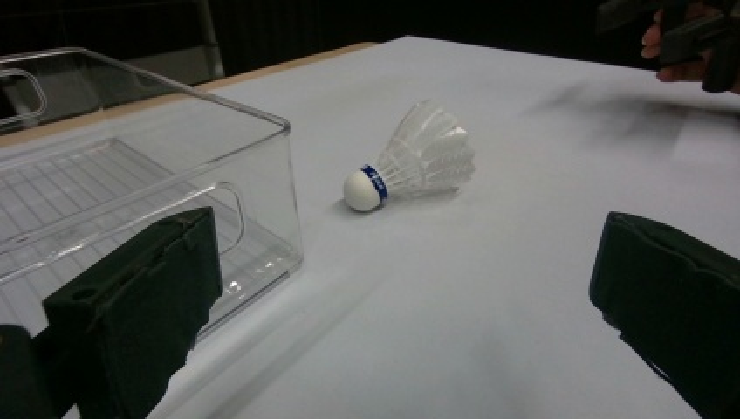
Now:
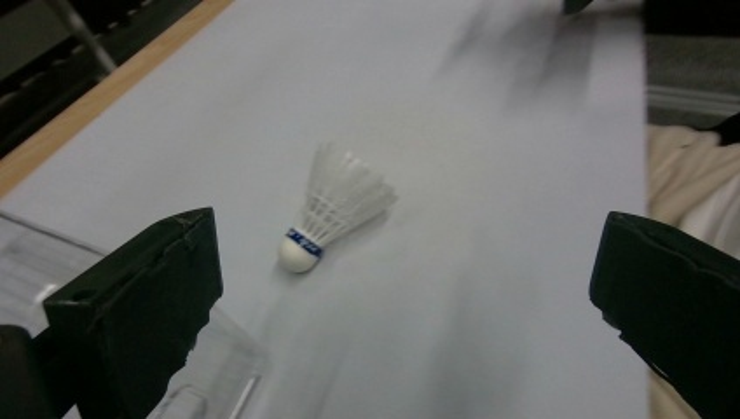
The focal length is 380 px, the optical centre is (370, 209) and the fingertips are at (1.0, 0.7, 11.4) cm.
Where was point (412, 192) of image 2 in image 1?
[486, 185]
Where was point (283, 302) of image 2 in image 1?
[333, 229]
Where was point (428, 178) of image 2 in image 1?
[503, 178]
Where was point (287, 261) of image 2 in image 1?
[352, 190]
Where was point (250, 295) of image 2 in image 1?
[302, 217]
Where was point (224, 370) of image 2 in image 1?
[254, 262]
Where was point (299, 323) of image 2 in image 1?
[343, 248]
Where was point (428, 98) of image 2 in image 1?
[513, 128]
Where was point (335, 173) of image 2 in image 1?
[424, 122]
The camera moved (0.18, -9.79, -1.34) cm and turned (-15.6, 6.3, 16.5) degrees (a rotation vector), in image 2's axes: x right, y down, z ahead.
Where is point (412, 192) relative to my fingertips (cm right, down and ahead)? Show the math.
Same point in image 1: (486, 185)
Lens distortion: small
Without the rotation = (486, 185) rotated by (15.6, -6.3, -16.5) degrees = (421, 52)
Shift in y = 52 - 192 = -140 px
Pixels from centre = 52 - 209 = -157 px
Depth = (focal length * move down - pixels from centre * move ahead) / shift = (380 * (-9.79) - (-157) * (-1.34)) / (-140) = (-3720.2 - 210.38) / (-140) = -3930.58 / (-140) = 28.1 cm
Right of the camera = (x - centre x) * depth / focal length = (412 - 370) * 28.1 / 380 = 3.1 cm
Down from the camera = (y - centre y) * depth / focal length = (192 - 209) * 28.1 / 380 = -1.3 cm
Offset = (right, down, depth) - fingertips = (3.1, -1.3, 28.1) - (1.0, 0.7, 11.4) = (2.1, -2.0, 16.7) cm
Between the fingers? no
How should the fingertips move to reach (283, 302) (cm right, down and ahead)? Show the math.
Same point in image 1: (333, 229)
Lens distortion: small
Without the rotation = (333, 229) rotated by (15.6, -6.3, -16.5) degrees = (282, 141)
Shift in y = 141 - 302 = -161 px
Pixels from centre = 141 - 209 = -68 px
Depth = (focal length * move down - pixels from centre * move ahead) / shift = (380 * (-9.79) - (-68) * (-1.34)) / (-161) = (-3720.2 - 91.12) / (-161) = -3811.32 / (-161) = 23.7 cm
Right of the camera = (x - centre x) * depth / focal length = (283 - 370) * 23.7 / 380 = -5.4 cm
Down from the camera = (y - centre y) * depth / focal length = (302 - 209) * 23.7 / 380 = 5.8 cm
Offset = (right, down, depth) - fingertips = (-5.4, 5.8, 23.7) - (1.0, 0.7, 11.4) = (-6.4, 5.1, 12.3) cm
Between the fingers? no
